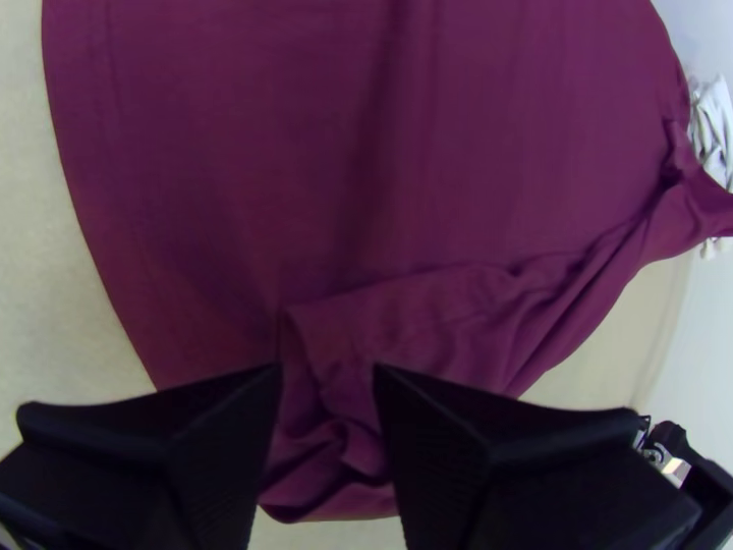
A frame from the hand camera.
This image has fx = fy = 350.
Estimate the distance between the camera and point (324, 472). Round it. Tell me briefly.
13 cm, roughly.

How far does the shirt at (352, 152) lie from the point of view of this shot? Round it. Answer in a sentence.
The depth is 12 cm.

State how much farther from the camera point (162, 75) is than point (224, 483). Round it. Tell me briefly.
About 2 cm.

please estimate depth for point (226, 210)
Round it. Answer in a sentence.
It's roughly 10 cm from the lens.

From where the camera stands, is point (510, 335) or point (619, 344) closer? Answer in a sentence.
Point (510, 335) is in front.

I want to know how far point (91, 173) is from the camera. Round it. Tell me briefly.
Around 8 cm.

